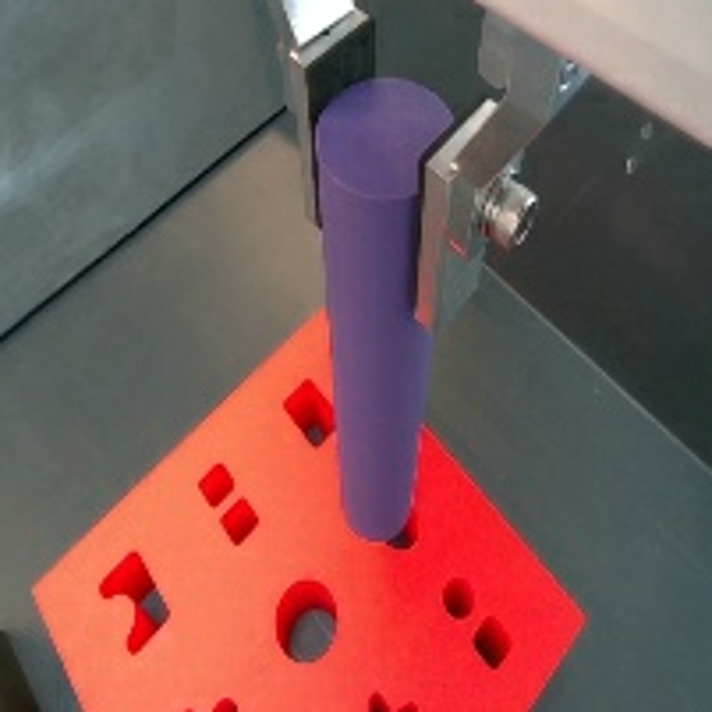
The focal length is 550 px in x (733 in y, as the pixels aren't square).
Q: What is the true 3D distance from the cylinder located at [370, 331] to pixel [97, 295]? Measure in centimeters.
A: 40.8 centimetres
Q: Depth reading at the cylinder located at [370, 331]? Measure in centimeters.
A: 14.2 centimetres
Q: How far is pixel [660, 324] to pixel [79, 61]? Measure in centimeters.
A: 48.9 centimetres
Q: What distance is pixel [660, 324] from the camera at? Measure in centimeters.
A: 37.4 centimetres
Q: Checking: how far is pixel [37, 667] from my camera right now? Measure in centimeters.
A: 35.4 centimetres
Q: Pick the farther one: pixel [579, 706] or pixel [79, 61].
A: Pixel [79, 61]
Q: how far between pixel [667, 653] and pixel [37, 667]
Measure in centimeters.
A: 40.5 centimetres
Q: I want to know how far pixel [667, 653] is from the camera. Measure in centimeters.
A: 34.9 centimetres
